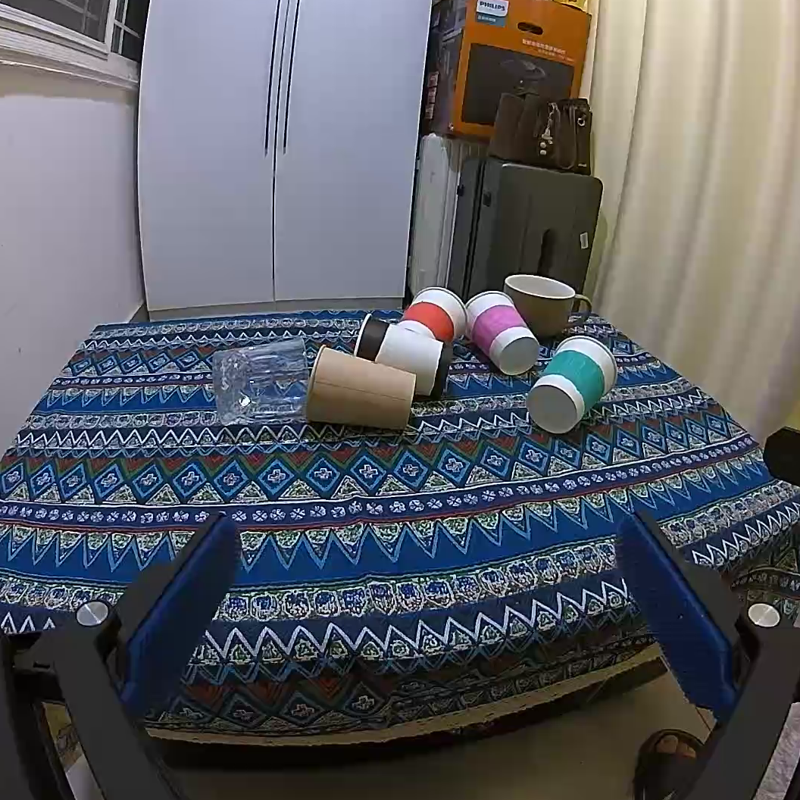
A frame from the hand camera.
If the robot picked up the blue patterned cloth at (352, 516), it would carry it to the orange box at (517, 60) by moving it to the right in the frame.
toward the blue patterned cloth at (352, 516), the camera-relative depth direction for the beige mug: closer
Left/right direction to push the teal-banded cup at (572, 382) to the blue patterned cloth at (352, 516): left.
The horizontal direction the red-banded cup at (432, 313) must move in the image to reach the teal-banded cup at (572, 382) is right.
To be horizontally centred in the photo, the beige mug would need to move left.
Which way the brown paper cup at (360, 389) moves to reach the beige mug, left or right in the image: right.
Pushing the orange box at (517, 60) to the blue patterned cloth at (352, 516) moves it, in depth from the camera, closer
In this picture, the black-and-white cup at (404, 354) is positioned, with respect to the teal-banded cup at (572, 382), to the left.
